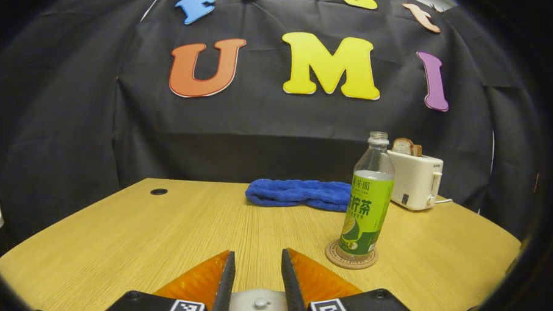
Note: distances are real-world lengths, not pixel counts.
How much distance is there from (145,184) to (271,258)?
0.543 meters

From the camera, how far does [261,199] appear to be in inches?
18.41

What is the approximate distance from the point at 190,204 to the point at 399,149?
2.014 feet

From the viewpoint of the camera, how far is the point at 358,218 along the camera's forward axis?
23.1 centimetres

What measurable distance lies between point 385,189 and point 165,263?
1.039 ft

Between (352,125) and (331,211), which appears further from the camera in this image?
(352,125)

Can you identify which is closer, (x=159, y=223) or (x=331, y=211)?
(x=159, y=223)

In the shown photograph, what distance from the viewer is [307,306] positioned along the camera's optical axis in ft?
0.205

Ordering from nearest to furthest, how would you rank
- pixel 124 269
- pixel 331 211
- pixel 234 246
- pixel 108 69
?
1. pixel 124 269
2. pixel 234 246
3. pixel 331 211
4. pixel 108 69

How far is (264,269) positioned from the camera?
22.2 cm

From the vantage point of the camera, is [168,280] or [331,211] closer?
[168,280]

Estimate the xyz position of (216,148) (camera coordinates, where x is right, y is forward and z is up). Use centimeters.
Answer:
(-20.1, 63.2, 2.9)

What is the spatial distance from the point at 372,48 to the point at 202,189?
858 millimetres

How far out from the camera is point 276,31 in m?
0.626

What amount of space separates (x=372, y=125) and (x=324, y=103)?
0.182 metres

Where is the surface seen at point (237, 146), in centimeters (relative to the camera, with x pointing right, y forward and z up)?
(-12.8, 63.0, 3.4)

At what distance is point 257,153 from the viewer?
63.1 centimetres

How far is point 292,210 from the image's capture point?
17.34 inches

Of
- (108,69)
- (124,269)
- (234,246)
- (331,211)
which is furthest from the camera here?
(108,69)

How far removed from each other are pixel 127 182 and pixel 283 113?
69.9 cm

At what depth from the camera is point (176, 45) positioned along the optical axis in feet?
2.079

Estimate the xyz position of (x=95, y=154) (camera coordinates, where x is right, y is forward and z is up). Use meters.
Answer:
(-0.704, 0.522, 0.029)

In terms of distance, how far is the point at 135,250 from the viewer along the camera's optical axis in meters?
0.210
